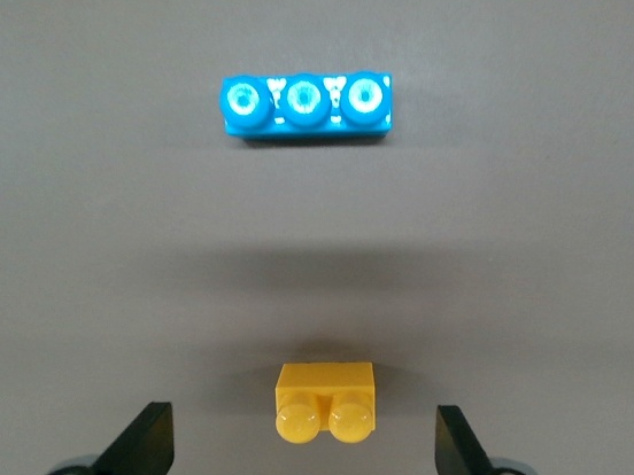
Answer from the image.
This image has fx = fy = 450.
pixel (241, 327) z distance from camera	31cm
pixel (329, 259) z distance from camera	30cm
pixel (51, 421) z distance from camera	33cm
